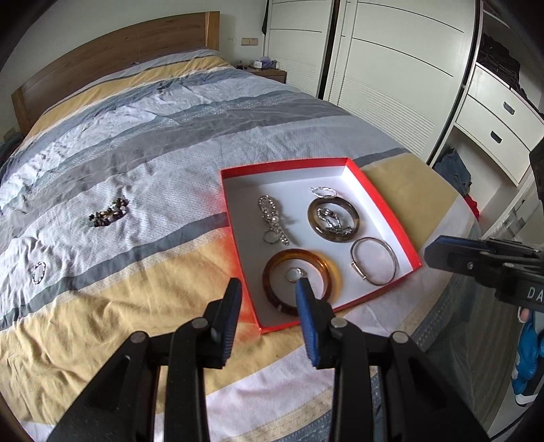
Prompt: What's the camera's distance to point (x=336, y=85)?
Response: 115.9 cm

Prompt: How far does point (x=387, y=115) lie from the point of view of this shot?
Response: 95.5 cm

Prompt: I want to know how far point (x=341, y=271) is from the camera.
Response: 23.2 cm

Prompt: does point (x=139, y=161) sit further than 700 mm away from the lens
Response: nope

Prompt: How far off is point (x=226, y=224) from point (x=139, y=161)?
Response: 24.4 cm

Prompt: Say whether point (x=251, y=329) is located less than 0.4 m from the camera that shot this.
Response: yep

